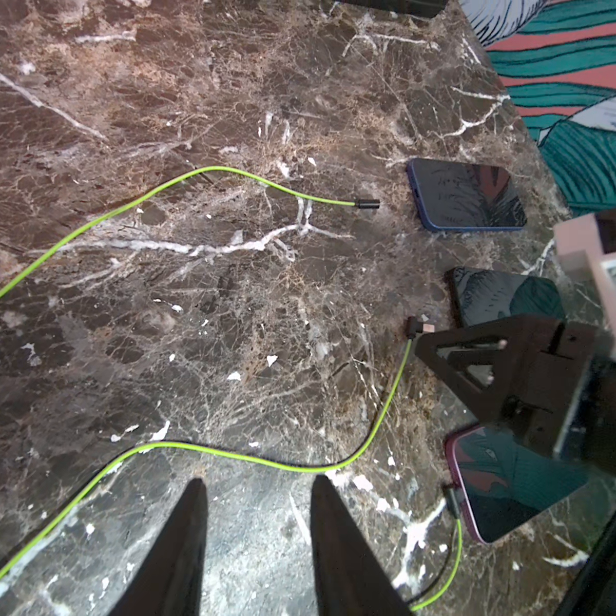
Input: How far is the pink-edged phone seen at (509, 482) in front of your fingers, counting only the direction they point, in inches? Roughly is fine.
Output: 5 in
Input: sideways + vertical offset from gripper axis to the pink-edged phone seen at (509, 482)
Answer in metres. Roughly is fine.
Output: 0.20 m to the right; 0.16 m down
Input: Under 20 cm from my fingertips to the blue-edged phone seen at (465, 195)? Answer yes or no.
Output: no
